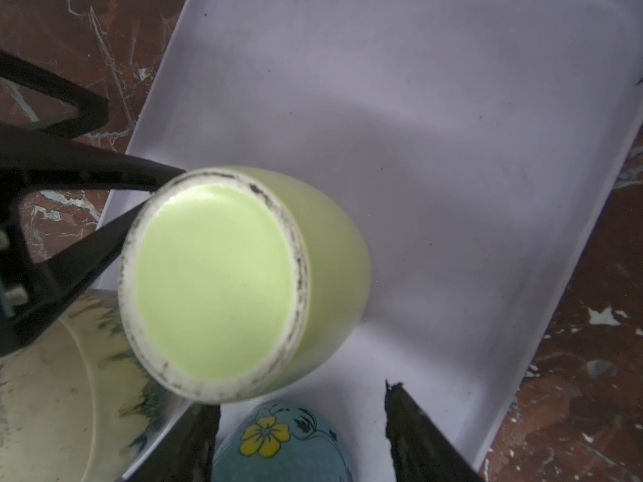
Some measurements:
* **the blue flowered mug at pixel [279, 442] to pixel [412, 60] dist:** 21 centimeters
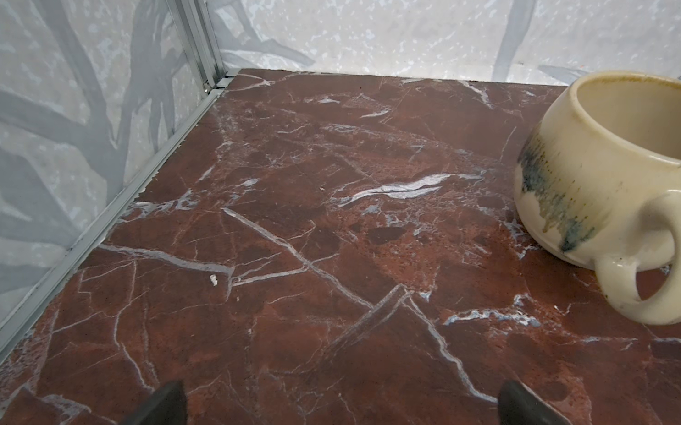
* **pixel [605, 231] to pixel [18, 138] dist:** 40 centimeters
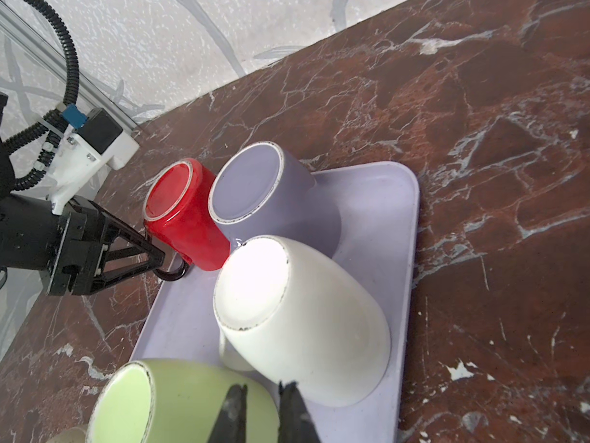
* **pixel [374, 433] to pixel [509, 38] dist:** 32 centimeters
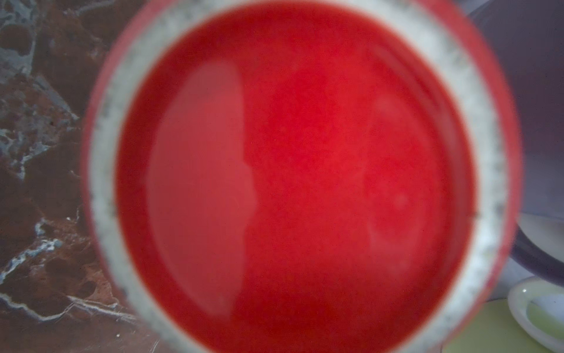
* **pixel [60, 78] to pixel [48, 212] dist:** 8 centimeters
